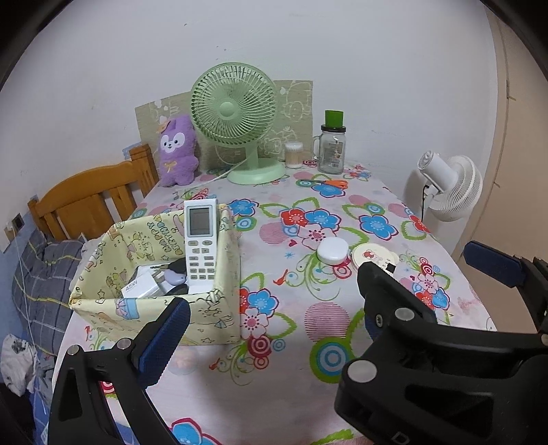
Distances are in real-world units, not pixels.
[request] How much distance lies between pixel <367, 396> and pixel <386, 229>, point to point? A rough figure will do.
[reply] About 39cm.
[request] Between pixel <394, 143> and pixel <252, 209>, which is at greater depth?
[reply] Pixel <394, 143>.
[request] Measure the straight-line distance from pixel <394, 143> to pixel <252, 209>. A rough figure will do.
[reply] About 63cm.
